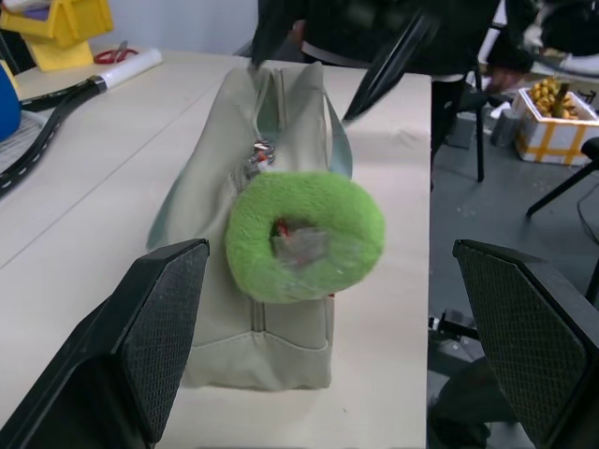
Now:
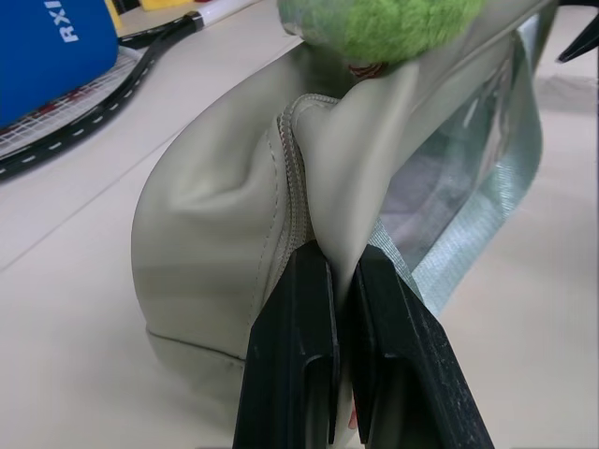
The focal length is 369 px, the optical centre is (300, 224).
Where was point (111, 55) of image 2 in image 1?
[15, 120]
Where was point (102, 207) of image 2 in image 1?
[22, 266]
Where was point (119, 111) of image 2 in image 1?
[28, 174]
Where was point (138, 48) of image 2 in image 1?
[39, 110]
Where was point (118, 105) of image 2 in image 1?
[26, 169]
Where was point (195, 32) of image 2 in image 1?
[99, 94]
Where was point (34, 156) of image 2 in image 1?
out of view
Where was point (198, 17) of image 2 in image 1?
[101, 81]
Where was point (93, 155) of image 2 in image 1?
[5, 218]
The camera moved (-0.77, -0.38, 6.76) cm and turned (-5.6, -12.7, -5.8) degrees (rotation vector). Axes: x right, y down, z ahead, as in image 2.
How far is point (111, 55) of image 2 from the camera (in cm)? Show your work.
In image 1: (15, 120)
Lens distortion: too large to triangulate
Depth by eye ~ 44.9 cm
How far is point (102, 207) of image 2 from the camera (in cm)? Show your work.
In image 1: (22, 266)
Lens distortion: too large to triangulate
Depth by eye ~ 30.3 cm
